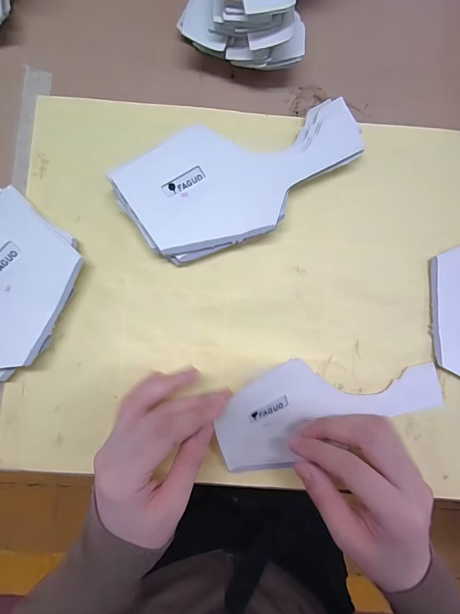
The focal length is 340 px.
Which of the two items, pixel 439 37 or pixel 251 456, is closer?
pixel 251 456

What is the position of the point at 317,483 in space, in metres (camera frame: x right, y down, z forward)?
(0.058, 0.117, 0.226)

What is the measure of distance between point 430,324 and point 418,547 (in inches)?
6.45

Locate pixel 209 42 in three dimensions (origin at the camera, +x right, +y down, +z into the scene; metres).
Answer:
(-0.016, -0.208, 0.267)

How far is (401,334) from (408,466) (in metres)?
0.11

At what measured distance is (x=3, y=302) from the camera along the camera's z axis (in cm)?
26.0

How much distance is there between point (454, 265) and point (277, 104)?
0.21 m

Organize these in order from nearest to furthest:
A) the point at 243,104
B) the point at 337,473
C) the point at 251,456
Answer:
the point at 337,473
the point at 251,456
the point at 243,104

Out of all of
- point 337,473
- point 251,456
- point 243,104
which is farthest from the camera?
point 243,104

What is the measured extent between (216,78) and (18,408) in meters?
0.33

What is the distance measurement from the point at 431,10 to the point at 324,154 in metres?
0.19

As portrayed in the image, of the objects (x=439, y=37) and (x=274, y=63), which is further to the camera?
(x=439, y=37)

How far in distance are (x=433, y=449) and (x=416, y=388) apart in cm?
5.4

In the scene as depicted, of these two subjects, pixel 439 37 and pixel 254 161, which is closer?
pixel 254 161

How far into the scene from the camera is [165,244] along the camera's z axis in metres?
0.27

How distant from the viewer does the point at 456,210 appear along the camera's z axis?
292 millimetres

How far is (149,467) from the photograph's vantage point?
211 mm

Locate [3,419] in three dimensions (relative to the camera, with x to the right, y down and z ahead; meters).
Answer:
(-0.186, 0.093, 0.278)

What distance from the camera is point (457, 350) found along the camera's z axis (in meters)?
0.28

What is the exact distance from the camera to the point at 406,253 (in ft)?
0.95

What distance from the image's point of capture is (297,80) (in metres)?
0.30

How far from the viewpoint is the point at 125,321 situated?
28.4 centimetres

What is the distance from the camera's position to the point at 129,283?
0.29 meters
